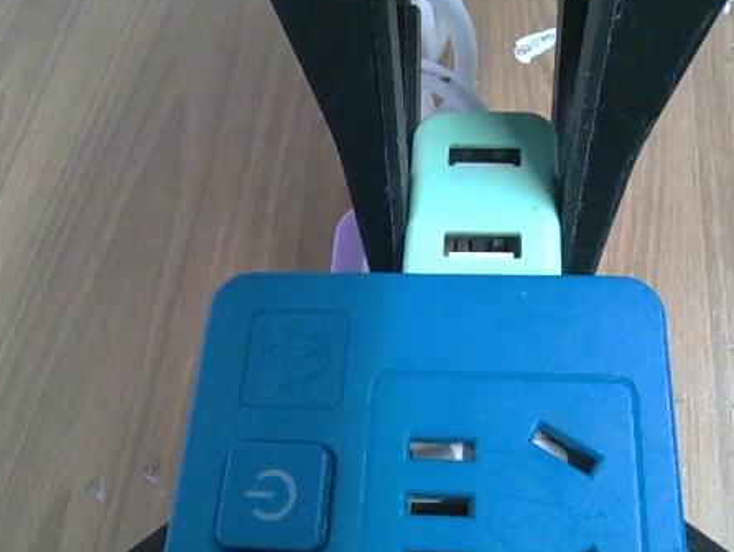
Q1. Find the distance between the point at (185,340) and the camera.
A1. 192 mm

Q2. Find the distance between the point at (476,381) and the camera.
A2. 76 mm

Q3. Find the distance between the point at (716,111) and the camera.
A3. 200 mm

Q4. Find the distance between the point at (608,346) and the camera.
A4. 75 mm

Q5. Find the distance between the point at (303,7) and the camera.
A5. 90 mm

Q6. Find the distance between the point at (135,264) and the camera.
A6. 207 mm

